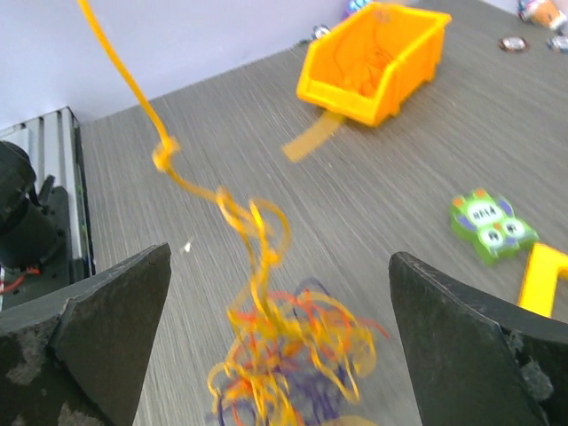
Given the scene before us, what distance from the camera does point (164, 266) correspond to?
5.76 inches

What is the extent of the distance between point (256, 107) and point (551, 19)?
460 mm

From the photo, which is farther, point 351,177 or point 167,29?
point 167,29

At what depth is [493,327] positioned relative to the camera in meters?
0.08

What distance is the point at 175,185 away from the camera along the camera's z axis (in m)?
0.48

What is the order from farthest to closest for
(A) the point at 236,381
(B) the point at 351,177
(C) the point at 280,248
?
(B) the point at 351,177 → (C) the point at 280,248 → (A) the point at 236,381

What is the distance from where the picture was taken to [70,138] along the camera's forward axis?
0.58 m

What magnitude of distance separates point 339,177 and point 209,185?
15.6 cm

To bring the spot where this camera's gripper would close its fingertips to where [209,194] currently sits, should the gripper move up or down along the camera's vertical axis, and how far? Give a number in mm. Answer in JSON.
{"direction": "up", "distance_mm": 39}

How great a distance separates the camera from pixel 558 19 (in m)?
0.56

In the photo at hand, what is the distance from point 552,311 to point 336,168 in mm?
251

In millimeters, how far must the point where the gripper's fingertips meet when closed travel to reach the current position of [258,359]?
197

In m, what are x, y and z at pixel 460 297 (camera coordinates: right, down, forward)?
(0.044, 0.021, 0.095)

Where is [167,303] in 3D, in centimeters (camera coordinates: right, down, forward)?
(-11.3, 8.7, 37.1)

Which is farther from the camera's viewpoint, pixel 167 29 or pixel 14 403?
pixel 167 29

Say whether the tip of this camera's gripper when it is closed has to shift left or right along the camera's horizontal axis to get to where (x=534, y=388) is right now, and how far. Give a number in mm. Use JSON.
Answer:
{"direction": "right", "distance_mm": 45}

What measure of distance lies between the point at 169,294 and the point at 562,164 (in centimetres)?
42.9

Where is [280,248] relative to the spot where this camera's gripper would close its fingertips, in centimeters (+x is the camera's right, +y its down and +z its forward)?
(-0.2, 1.8, 24.2)

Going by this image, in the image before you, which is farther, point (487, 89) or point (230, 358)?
point (487, 89)

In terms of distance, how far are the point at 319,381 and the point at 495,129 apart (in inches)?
14.02

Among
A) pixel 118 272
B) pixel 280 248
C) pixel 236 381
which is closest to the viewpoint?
pixel 118 272

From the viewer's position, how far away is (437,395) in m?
0.10

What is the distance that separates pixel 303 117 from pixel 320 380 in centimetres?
34.5

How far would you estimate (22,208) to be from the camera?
0.38 meters

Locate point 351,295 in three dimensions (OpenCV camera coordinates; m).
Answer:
(0.060, 0.074, 0.345)

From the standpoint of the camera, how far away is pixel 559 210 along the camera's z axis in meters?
0.37

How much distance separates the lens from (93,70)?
62.1 cm
